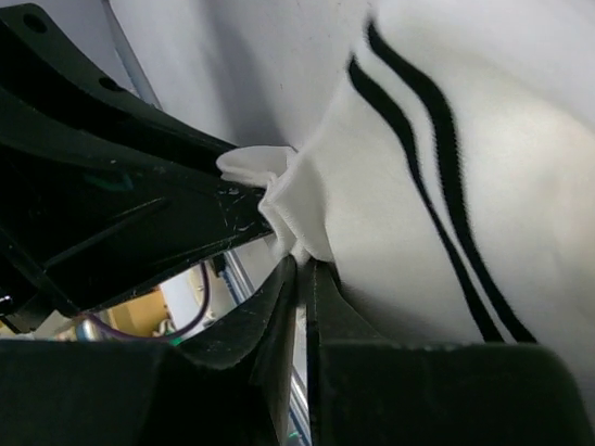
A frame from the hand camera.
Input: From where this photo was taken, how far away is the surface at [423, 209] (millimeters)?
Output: 87 mm
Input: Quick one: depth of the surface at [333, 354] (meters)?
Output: 0.036 m
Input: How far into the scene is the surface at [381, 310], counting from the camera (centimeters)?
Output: 12.0 cm
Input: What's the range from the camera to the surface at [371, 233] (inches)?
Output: 4.3 in
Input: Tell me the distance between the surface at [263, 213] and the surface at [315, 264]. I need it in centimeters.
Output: 2.3 cm
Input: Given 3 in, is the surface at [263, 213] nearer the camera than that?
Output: no
